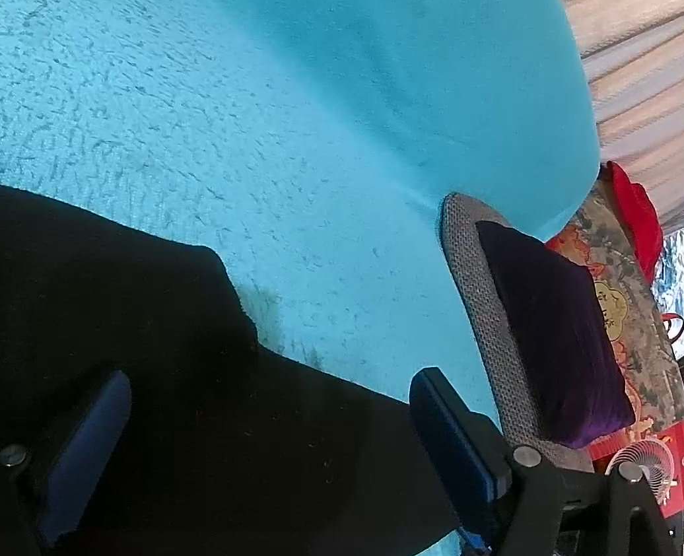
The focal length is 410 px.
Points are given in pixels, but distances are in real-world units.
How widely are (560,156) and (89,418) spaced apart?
965mm

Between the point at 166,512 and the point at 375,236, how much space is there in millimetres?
370

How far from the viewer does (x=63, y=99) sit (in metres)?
0.143

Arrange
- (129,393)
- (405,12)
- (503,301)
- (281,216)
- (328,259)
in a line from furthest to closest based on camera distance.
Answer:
(503,301) > (405,12) > (328,259) > (281,216) > (129,393)

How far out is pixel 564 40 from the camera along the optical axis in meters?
0.586

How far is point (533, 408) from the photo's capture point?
0.607m

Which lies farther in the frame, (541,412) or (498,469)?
(541,412)

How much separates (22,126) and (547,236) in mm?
1126

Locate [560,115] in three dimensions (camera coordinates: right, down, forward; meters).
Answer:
(0.469, -0.323, 0.714)

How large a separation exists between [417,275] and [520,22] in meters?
0.456

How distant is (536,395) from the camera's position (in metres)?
0.616

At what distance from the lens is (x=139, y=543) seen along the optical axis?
9.6cm

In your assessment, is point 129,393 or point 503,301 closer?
point 129,393

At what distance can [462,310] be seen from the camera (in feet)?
2.278

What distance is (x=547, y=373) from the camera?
2.063ft

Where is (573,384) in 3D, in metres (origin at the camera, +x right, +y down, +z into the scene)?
(0.416, 0.186, 0.622)

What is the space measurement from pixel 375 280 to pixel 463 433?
0.304 metres

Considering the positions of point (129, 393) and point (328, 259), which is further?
point (328, 259)

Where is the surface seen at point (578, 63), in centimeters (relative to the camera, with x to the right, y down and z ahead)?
(49.8, -41.2, 63.7)

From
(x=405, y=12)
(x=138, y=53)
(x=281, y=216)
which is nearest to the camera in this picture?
(x=138, y=53)

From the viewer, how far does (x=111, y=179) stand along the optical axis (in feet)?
0.506

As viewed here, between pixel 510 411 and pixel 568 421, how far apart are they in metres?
0.112

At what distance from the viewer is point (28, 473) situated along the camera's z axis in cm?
5.4
